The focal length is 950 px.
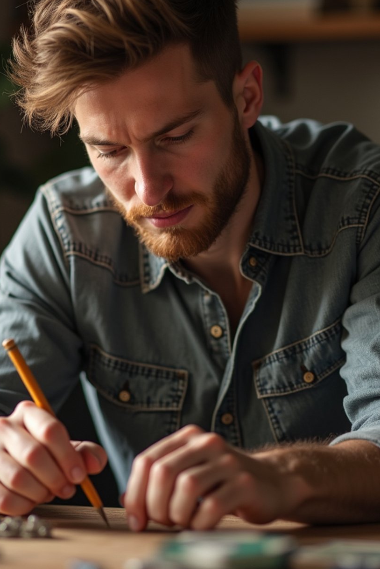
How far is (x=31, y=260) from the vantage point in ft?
5.17

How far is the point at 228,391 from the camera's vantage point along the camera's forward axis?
4.92 feet

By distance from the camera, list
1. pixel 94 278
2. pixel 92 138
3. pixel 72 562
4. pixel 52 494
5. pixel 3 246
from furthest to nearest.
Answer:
pixel 3 246
pixel 94 278
pixel 92 138
pixel 52 494
pixel 72 562

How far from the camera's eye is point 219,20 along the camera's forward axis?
1441mm

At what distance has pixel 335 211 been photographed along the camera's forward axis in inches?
58.8

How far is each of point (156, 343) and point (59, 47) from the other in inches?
20.4

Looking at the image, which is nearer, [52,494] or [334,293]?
[52,494]

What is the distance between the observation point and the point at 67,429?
5.56 feet

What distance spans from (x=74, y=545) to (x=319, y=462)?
295 mm

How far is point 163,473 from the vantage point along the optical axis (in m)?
0.87

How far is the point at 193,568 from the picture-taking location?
2.25 ft

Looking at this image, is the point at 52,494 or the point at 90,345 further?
the point at 90,345

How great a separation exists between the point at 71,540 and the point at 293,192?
0.82 meters

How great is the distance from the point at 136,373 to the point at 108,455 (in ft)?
0.69

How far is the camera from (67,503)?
5.38 ft

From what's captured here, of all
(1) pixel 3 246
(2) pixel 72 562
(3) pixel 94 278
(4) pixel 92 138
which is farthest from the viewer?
(1) pixel 3 246

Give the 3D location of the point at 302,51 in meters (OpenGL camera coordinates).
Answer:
(0.41, 0.86, -3.52)

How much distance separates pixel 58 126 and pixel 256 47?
7.25ft

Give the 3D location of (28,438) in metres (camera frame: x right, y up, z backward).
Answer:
(-0.17, -0.16, -1.01)

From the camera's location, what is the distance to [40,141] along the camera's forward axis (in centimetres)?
369

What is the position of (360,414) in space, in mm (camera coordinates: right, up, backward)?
(223, -170, -1256)

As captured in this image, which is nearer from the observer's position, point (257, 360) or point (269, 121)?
point (257, 360)

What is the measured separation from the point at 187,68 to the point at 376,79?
7.45ft
